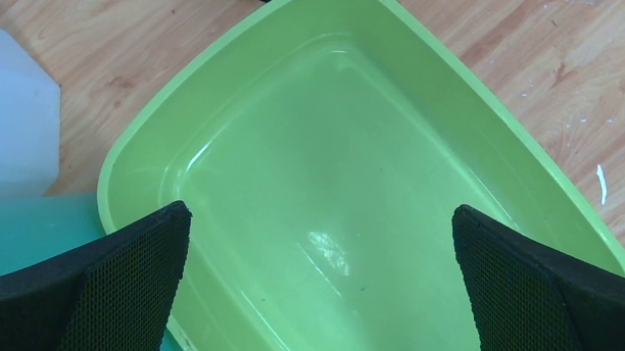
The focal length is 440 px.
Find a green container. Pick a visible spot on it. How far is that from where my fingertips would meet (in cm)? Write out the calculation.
Where the fingertips would meet: at (319, 210), depth: about 14.9 cm
Green container: at (324, 133), depth: about 39.7 cm
Ahead = object depth - fingertip depth = 39.7 - 14.9 = 24.8 cm
Right of the fingertips: about 0.3 cm
Down from the fingertips: about -3.9 cm
Straight-line distance = sqrt(ahead^2 + right^2 + down^2) = sqrt(24.8^2 + 0.3^2 + (-3.9)^2) = 25.1 cm
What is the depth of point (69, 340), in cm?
7.9
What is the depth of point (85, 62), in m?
0.421
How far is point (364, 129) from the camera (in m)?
0.394
